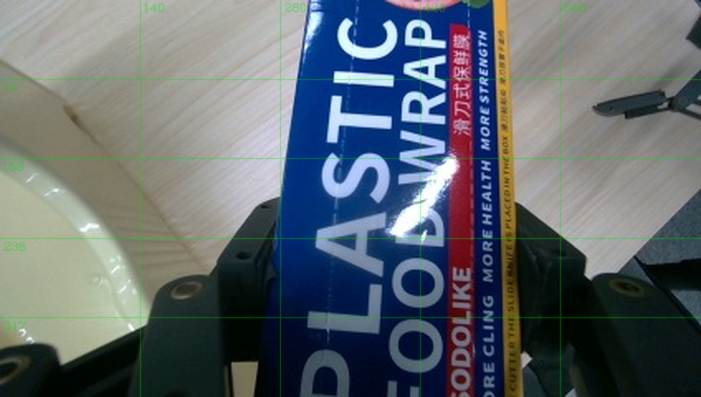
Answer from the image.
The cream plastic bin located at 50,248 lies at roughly 28 cm from the camera.
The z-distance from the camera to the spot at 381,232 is 8 cm.
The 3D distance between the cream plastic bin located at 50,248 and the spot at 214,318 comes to 31 cm.
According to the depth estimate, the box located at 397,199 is 8 cm from the camera.
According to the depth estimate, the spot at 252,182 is 31 cm from the camera.
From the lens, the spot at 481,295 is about 8 cm away.
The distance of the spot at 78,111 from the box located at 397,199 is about 33 cm.
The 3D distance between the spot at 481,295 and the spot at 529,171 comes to 30 cm.
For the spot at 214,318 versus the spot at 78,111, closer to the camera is the spot at 214,318.
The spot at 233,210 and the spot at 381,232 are 25 cm apart.
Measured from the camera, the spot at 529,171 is 34 cm away.
